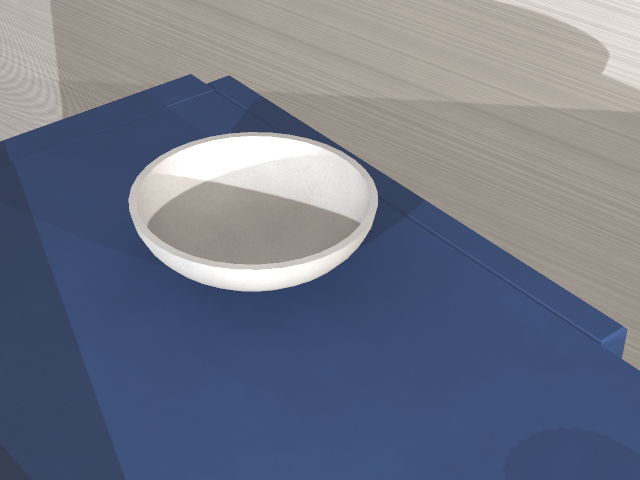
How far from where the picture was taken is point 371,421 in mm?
419

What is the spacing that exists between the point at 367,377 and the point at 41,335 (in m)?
0.11

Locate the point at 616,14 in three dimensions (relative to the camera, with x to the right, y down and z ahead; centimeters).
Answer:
(16.3, -12.4, 73.4)

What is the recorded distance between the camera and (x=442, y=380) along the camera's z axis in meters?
0.44

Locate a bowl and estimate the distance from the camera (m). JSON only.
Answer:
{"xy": [253, 209], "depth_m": 0.508}

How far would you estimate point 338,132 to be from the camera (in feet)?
3.00

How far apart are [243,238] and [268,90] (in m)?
0.46

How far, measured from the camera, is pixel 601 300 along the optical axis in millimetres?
833

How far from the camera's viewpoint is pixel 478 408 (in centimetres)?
42.5

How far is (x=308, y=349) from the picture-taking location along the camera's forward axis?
0.45m

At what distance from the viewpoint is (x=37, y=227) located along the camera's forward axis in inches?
19.82

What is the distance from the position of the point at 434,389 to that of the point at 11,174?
0.20m

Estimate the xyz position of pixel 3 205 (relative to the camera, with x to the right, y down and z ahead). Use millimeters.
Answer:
(-123, -13, 515)

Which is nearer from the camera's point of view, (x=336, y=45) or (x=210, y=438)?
(x=210, y=438)

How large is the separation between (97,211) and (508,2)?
352 mm

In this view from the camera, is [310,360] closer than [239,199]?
Yes

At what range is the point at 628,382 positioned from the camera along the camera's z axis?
43.6cm

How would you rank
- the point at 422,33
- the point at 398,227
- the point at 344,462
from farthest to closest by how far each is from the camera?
the point at 422,33, the point at 398,227, the point at 344,462
